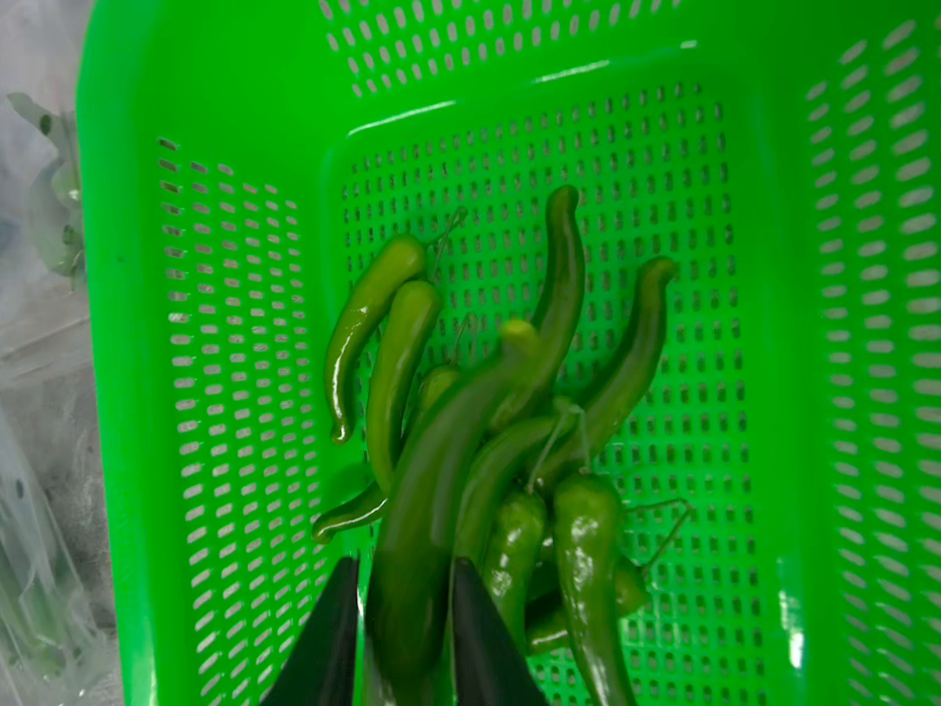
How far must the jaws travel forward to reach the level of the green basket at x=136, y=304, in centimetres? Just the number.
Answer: 5.9
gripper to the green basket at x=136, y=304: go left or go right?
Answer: left
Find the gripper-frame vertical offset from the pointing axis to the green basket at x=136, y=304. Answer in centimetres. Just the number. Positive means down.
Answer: -4.3
